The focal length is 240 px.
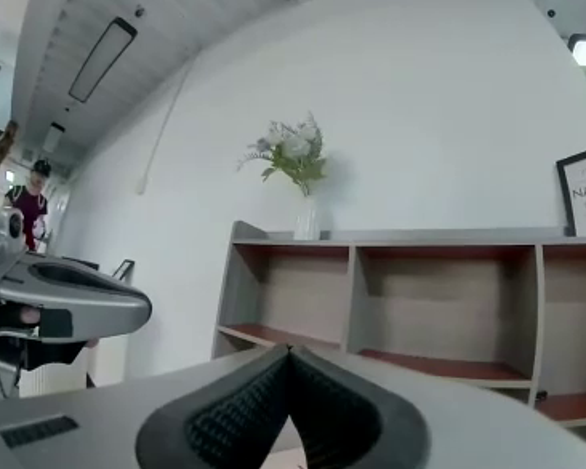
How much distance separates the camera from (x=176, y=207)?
1116 millimetres

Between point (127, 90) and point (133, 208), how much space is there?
200.1cm

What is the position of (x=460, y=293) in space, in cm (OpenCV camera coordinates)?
(36.6, 13.3, 46.7)

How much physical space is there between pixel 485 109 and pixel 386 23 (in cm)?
62.4

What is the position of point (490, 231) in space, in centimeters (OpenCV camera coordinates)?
(45.0, -0.3, 46.5)

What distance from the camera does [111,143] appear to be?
7.831ft

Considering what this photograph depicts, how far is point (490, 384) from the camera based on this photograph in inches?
11.52

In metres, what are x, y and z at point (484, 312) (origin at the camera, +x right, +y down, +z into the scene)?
(0.408, 0.171, 0.432)

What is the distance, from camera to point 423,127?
60.6 cm

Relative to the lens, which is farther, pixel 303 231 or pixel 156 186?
pixel 156 186

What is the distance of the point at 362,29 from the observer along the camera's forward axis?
838 millimetres

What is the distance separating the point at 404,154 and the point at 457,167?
0.146m

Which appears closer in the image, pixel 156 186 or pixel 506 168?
pixel 506 168

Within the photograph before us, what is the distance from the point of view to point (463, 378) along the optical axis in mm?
321

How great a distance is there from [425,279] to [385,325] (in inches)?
5.53

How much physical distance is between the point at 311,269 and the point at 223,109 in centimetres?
101.4

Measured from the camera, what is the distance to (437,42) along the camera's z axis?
642 millimetres

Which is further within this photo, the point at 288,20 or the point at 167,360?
the point at 288,20

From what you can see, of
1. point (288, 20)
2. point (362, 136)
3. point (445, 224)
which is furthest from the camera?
point (288, 20)

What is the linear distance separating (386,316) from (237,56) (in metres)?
1.670

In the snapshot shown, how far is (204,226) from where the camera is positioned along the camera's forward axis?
3.156 ft

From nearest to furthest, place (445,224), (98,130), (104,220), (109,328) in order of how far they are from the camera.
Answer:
(109,328)
(445,224)
(104,220)
(98,130)

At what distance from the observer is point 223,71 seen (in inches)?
53.54
